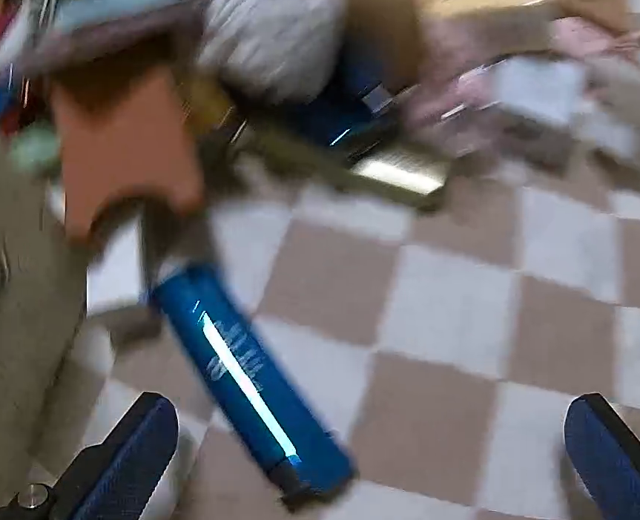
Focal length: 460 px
Query: camera to the glossy blue tube at x=251, y=379 distance pls
I need it in inches. Number only.
Result: 4.6
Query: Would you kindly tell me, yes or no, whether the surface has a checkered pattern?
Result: Yes, the surface has a checkered pattern.
Query: What's the 3D distance the spot at x=383, y=412 to the spot at x=559, y=237? I need it in inches. Number only.
Result: 3.4
Query: If I drew a straight line from the spot at x=474, y=86 to the glossy blue tube at x=251, y=379, how long would it be? I need it in inches. Number only.
Result: 4.9
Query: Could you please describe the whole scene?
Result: A shiny blue tube-like item with a dark end lies on a brown and white checkered surface, between the two fingers of a gripper. Behind it is a cluttered pile of blurry items in various colours, including an orange-brown piece with a curved notch and a shiny gold-toned item.
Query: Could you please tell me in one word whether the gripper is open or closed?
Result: Open
